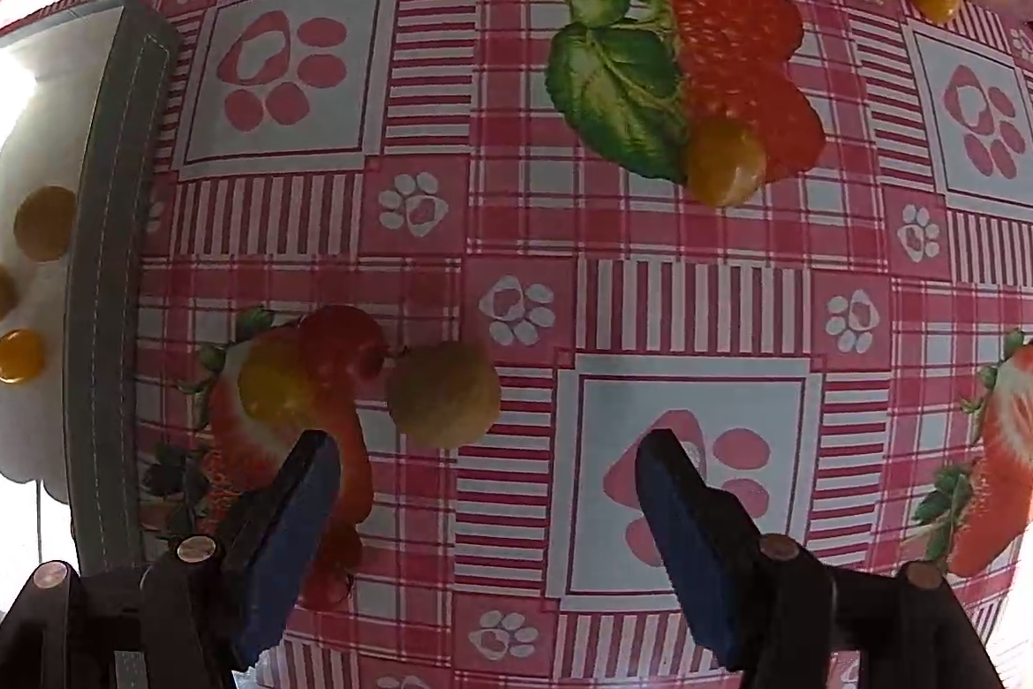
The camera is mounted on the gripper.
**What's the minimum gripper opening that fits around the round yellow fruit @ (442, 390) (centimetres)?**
approximately 2.7 cm

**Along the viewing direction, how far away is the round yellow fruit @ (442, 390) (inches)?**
approximately 4.8 in

